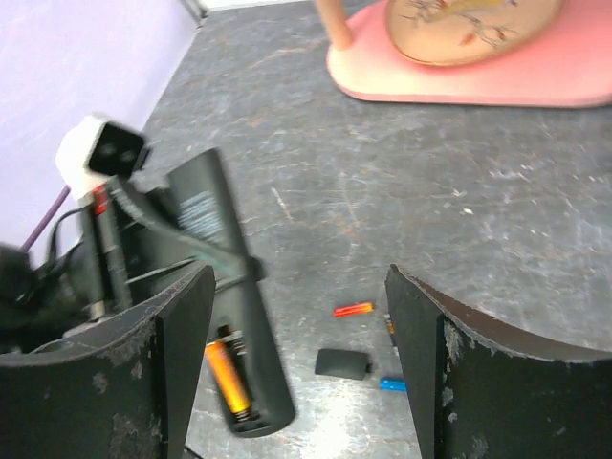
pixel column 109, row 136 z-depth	11 inches
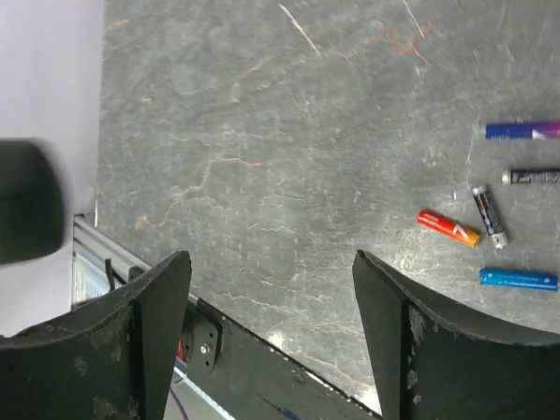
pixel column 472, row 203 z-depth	10 inches
